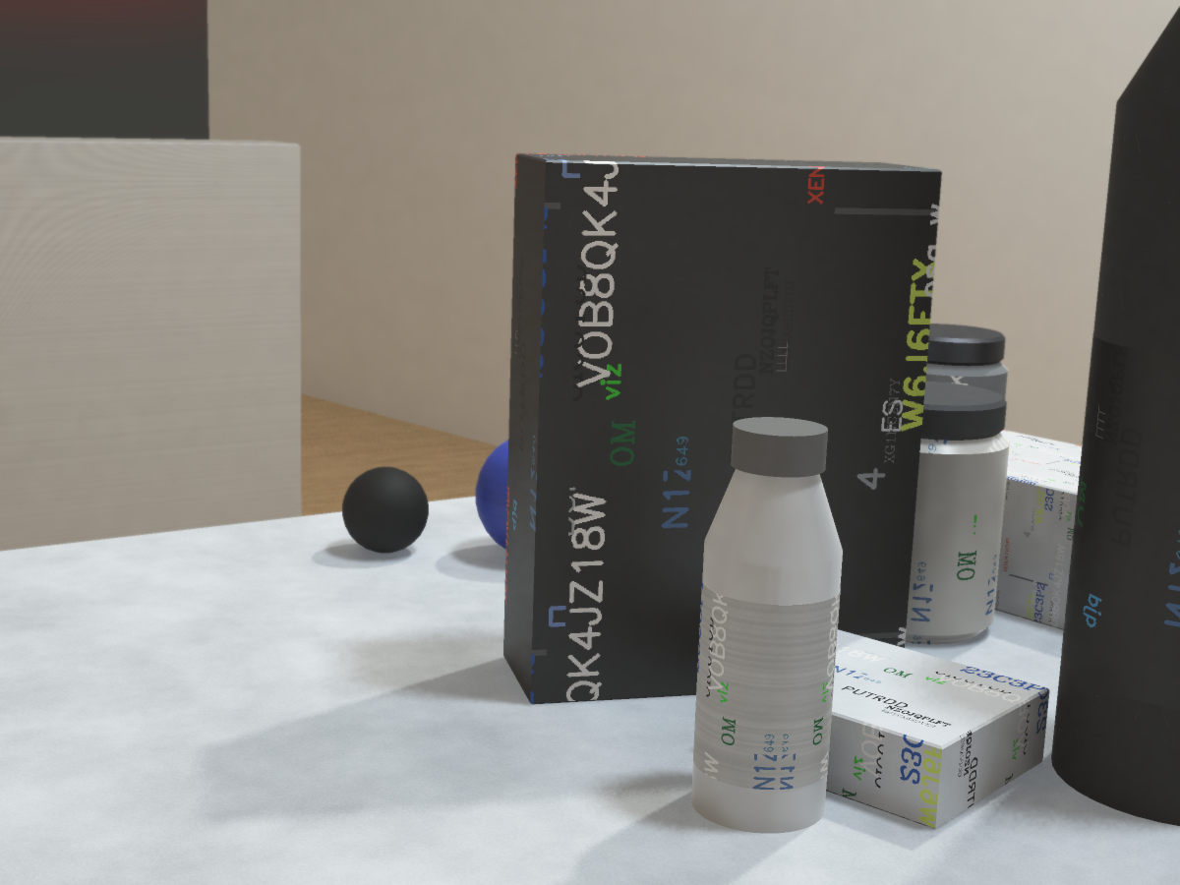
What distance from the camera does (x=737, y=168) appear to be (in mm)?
600

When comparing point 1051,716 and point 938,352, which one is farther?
point 938,352

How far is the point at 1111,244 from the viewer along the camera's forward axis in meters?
0.54

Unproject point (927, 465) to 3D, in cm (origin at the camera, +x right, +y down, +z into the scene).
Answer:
(14.2, 1.0, 69.0)

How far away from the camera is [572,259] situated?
59.3 centimetres

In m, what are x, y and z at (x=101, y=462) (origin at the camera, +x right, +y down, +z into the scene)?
(-0.846, 0.035, 2.841)

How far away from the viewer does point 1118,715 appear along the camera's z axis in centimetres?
54.6

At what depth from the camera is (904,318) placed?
2.063 ft

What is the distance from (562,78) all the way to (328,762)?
3883mm

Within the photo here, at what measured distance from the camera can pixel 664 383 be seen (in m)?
0.61

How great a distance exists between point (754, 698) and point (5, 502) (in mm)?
2478

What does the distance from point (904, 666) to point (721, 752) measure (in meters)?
0.10

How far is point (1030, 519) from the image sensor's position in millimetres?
744

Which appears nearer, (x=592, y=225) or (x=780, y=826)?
(x=780, y=826)

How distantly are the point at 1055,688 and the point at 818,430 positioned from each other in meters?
0.22

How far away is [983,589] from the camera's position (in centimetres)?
71.1
